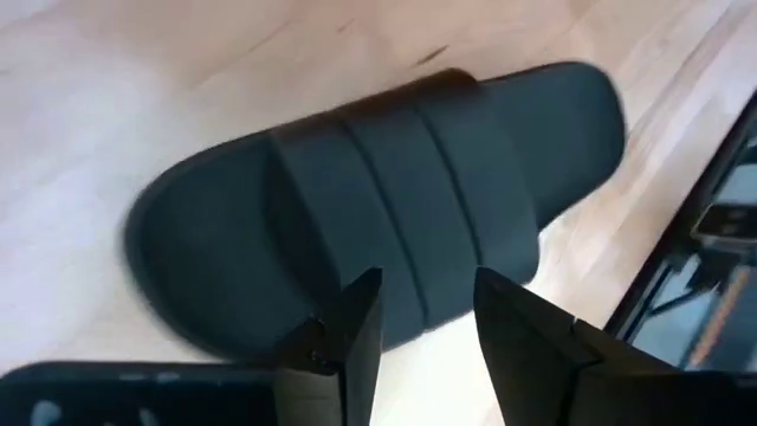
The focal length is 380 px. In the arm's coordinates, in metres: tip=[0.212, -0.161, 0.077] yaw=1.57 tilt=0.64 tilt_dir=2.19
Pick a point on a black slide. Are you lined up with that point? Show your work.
Black slide: at (414, 184)
Where the gripper would land, going straight down: (312, 258)
Offset right in the image ≈ 0.014 m
Offset up in the image ≈ 0.030 m
Image right, in the arm's axes = (cos(yaw), sin(yaw)) = (cos(1.57), sin(1.57)) = (0.001, 1.000)
Image up, in the arm's axes = (-sin(yaw), cos(yaw)) = (-1.000, 0.001)
Move = offset right * image right + offset up * image up = 0.014 * (0.001, 1.000) + 0.030 * (-1.000, 0.001) = (-0.030, 0.014) m
New position = tip + move = (0.212, -0.161) + (-0.030, 0.014) = (0.182, -0.147) m
Distance to move = sqrt((-0.030)^2 + 0.014^2) = 0.033 m
Lined up (within 0.02 m)? 0.033 >= 0.02, so no
